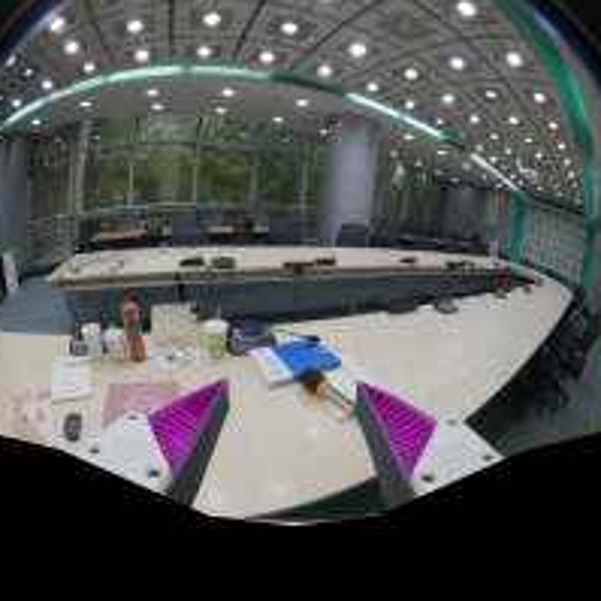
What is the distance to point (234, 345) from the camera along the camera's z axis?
100.5 cm

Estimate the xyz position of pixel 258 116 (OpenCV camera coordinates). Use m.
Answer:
(-0.822, -3.646, 4.274)

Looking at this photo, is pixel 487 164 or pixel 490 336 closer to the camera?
pixel 490 336

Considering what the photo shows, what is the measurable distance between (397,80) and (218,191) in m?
4.166

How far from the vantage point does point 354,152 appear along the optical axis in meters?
4.008

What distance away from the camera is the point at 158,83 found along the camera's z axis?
2.276 meters

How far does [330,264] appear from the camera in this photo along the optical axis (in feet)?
7.913

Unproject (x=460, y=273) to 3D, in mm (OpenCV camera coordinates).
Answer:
(2348, -366, 3346)

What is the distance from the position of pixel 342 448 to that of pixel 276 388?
1.021 feet

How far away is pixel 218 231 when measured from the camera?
3.958 m

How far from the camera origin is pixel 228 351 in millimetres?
1010

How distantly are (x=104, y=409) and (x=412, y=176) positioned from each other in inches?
370.48

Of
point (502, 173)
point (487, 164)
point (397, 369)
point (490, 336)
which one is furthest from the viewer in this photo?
point (502, 173)

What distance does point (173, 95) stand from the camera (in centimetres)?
282.6

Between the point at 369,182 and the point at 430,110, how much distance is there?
181.2 cm

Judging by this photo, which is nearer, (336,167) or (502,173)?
(336,167)

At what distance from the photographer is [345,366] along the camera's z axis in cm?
97.7

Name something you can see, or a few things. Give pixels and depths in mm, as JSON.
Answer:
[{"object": "long dark conference table", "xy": [261, 294], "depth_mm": 2674}, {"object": "white sheet", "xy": [267, 369], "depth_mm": 890}, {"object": "pale counter", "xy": [409, 372], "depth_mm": 968}, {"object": "red bottle", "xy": [134, 333], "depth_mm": 799}]
